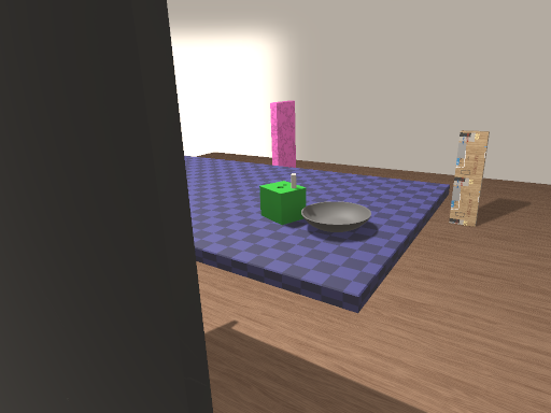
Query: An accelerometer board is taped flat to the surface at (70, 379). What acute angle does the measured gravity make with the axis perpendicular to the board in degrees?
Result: 90 degrees
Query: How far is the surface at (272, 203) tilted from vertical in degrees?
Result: 0 degrees
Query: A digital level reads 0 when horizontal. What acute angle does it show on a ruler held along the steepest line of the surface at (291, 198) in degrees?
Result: 89 degrees
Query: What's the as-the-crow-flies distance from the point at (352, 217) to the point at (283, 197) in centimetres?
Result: 15.2 centimetres
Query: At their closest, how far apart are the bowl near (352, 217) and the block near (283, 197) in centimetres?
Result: 0.8 centimetres
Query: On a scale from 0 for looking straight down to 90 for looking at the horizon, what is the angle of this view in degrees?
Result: 71 degrees
